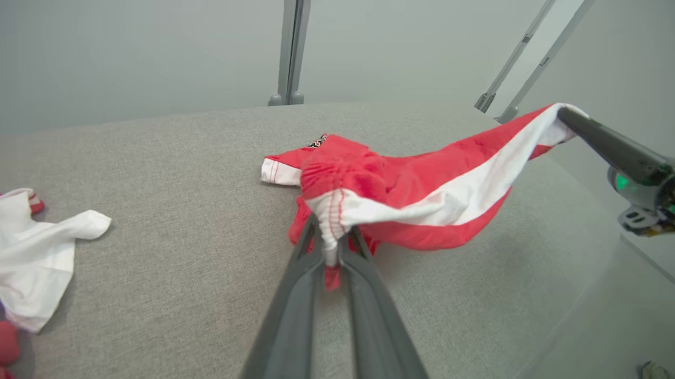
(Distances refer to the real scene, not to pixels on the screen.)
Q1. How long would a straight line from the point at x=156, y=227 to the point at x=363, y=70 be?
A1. Roughly 76.2 cm.

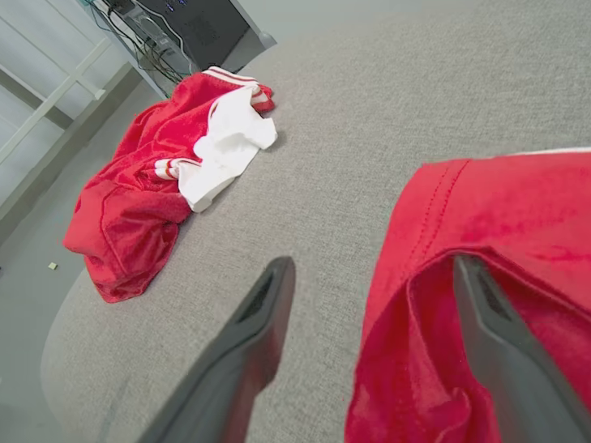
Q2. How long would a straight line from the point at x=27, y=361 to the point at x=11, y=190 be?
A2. Roughly 122.5 cm.

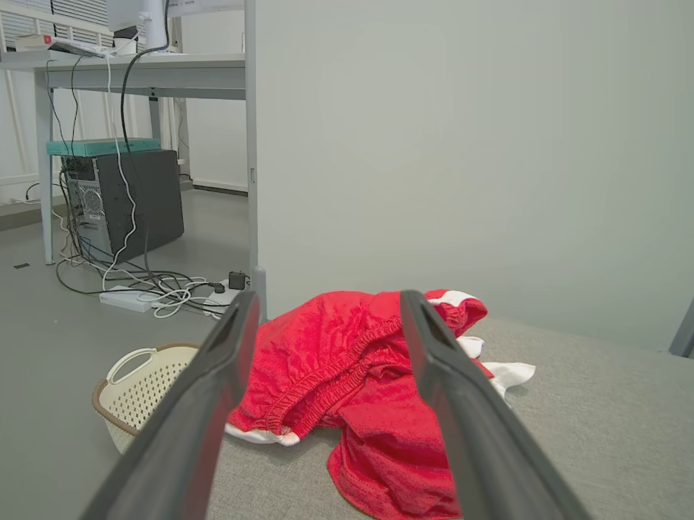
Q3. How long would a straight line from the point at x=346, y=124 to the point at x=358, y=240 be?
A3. Roughly 25.7 cm.

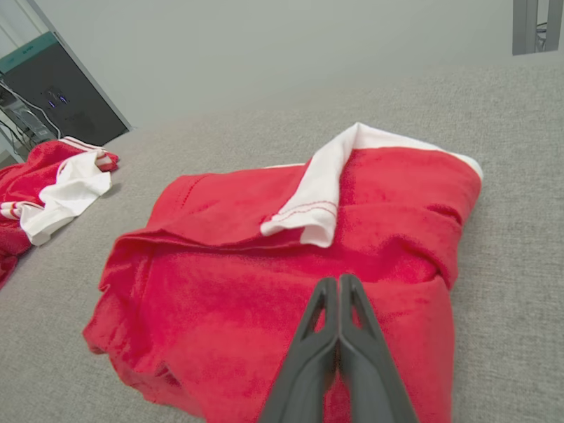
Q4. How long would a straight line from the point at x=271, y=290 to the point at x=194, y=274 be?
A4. Roughly 3.7 cm.

